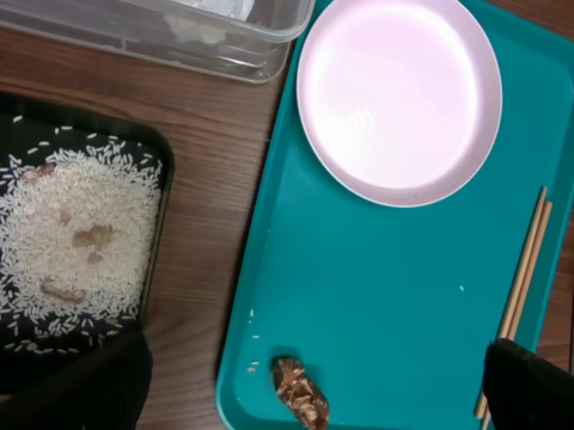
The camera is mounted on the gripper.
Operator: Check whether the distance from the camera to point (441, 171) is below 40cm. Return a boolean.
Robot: True
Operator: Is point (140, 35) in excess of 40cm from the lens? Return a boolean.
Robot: False
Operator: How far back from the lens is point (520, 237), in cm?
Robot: About 36.9cm.
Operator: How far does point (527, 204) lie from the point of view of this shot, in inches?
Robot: About 14.5in.
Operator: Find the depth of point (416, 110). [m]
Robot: About 0.332m.
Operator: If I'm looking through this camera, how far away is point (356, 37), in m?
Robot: About 0.316m.
